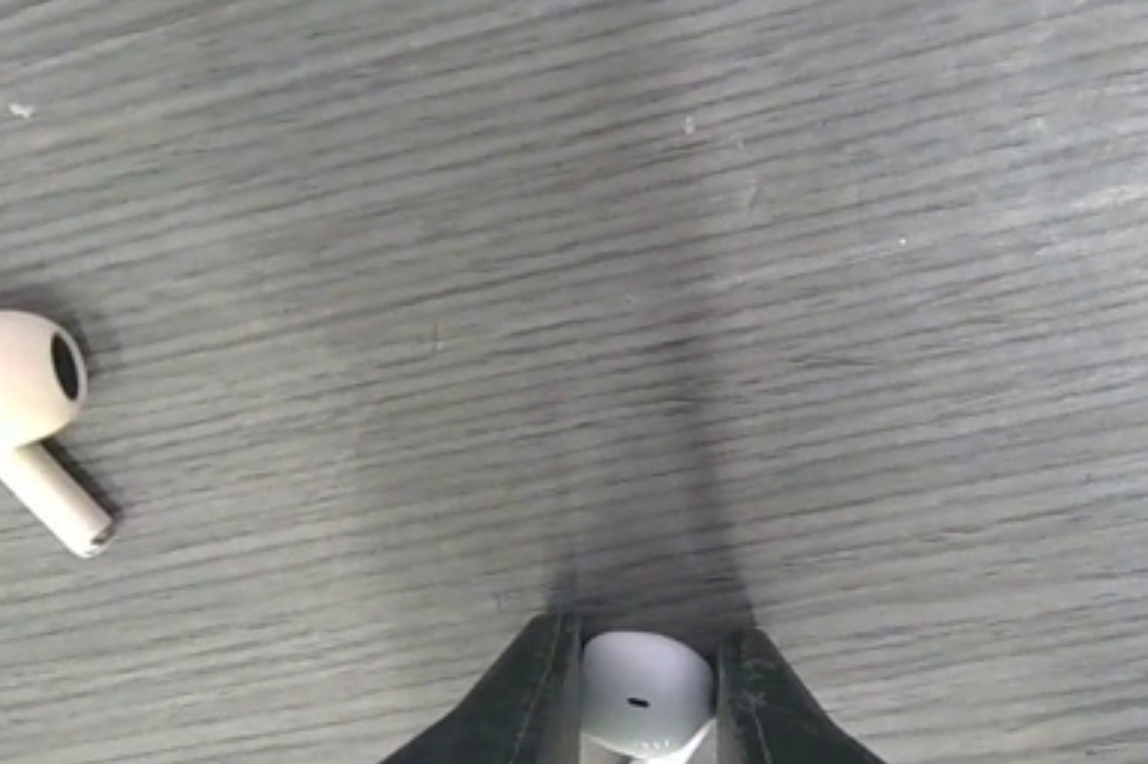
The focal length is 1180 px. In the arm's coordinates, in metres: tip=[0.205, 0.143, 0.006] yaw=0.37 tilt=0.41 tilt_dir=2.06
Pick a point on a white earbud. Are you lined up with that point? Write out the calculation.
White earbud: at (645, 684)
Where the gripper would land: (644, 661)
Gap right in the picture ≈ 0.000 m
Gap up in the picture ≈ 0.001 m
Picture right, in the arm's axes = (cos(yaw), sin(yaw)) = (cos(0.37), sin(0.37)) = (0.932, 0.362)
Picture up, in the arm's axes = (-sin(yaw), cos(yaw)) = (-0.362, 0.932)
Move = gap right × picture right + gap up × picture up = 0.000 × (0.932, 0.362) + 0.001 × (-0.362, 0.932) = (0.000, 0.001) m
Goal = tip + move = (0.205, 0.143) + (0.000, 0.001) = (0.205, 0.144) m
Distance to move = √(0.000² + 0.001²) = 0.001 m
Lined up (within 0.02 m)? 0.001 < 0.02, so yes
